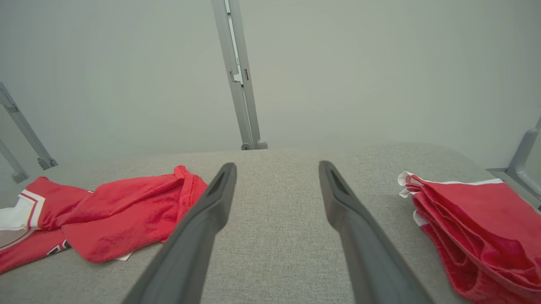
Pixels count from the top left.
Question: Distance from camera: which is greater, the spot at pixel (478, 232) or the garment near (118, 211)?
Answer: The garment near (118, 211)

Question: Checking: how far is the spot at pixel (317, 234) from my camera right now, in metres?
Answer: 0.253m

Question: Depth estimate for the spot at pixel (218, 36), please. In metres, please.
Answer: 0.634m

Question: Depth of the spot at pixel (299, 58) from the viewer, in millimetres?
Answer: 647mm

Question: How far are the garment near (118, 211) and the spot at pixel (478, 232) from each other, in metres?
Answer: 0.409m

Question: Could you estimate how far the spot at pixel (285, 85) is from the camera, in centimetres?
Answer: 69.4cm

